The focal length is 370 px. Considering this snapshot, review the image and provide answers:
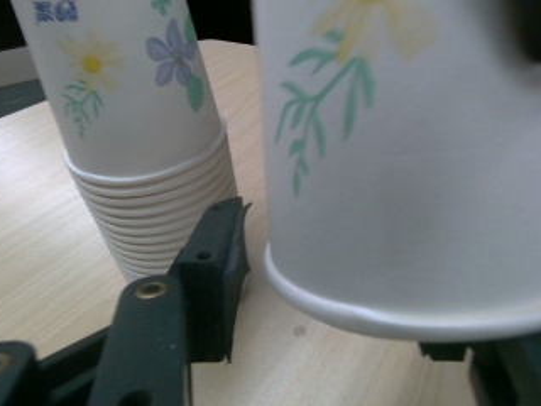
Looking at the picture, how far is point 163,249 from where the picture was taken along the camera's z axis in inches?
6.74

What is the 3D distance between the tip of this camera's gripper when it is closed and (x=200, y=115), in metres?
0.070

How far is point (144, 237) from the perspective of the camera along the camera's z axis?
16.7 cm

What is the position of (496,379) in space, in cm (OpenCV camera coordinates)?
(4.1, 3.2, 6.6)

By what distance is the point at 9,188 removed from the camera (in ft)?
1.076

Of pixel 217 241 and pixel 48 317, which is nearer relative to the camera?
pixel 217 241

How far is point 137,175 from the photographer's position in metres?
0.146

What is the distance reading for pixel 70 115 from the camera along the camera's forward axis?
13.5 cm

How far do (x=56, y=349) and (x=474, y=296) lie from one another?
217 mm

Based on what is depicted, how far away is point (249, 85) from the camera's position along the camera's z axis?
0.473 meters

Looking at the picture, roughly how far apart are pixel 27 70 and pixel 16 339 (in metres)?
1.273

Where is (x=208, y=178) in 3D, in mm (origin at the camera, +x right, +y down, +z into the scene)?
(-27, -11, 163)

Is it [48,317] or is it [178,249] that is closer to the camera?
[178,249]

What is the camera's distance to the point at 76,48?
0.392 ft

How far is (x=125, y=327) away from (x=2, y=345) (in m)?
0.020

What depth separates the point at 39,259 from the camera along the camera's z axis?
257 millimetres

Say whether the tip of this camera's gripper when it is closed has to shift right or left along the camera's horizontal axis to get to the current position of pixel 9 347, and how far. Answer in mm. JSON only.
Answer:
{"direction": "left", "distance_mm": 54}

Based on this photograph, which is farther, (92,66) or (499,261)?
(92,66)

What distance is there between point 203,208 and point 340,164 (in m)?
0.115

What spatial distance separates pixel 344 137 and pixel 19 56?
4.726ft

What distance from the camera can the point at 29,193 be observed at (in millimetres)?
320

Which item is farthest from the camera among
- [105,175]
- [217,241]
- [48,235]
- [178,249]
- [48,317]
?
[48,235]

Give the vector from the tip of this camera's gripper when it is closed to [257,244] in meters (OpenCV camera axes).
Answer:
(-0.021, 0.021, 0.142)

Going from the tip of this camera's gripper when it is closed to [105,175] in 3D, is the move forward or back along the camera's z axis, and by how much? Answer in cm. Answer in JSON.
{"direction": "forward", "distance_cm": 3.3}

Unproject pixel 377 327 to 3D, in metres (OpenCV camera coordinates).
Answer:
(0.020, 0.023, 0.068)

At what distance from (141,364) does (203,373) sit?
0.147 meters

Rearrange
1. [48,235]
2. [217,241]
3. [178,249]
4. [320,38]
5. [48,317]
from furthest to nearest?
[48,235], [48,317], [178,249], [217,241], [320,38]
